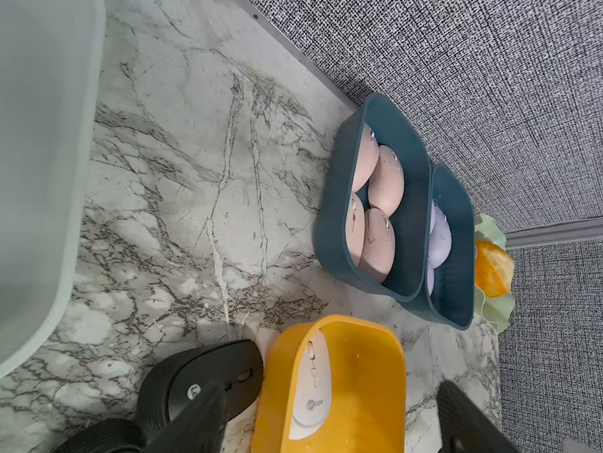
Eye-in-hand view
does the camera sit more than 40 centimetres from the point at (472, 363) Yes
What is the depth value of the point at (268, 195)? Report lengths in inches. 12.3 inches
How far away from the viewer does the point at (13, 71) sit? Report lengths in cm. 20.7 centimetres
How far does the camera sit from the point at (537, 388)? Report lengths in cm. 61.1 centimetres
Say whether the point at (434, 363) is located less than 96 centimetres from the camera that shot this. Yes
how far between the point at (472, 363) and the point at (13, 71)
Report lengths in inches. 28.7 inches
